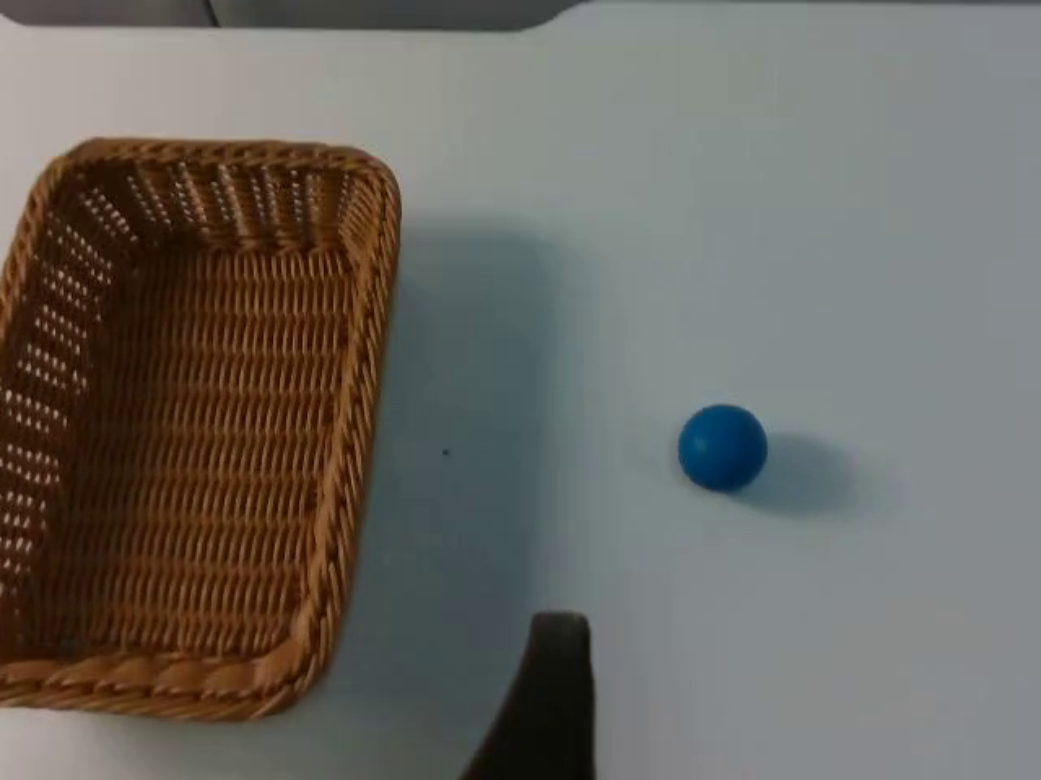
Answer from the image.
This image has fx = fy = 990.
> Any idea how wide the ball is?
4.4 centimeters
